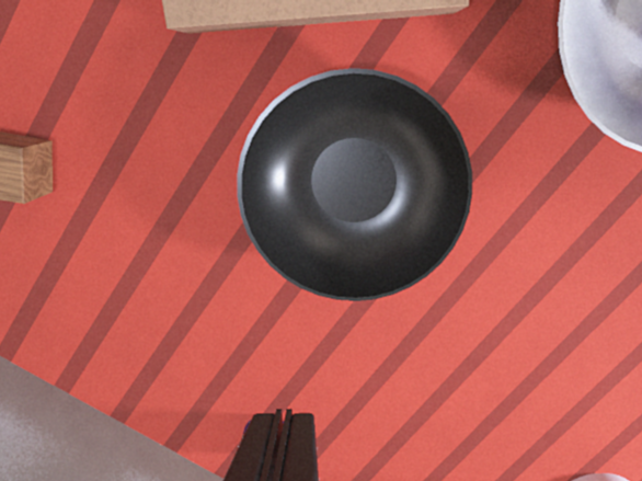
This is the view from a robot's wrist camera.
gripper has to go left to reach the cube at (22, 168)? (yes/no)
Yes
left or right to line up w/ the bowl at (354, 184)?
right
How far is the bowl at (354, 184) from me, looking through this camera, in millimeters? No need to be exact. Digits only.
413
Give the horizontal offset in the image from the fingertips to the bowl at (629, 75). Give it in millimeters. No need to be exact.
218 right
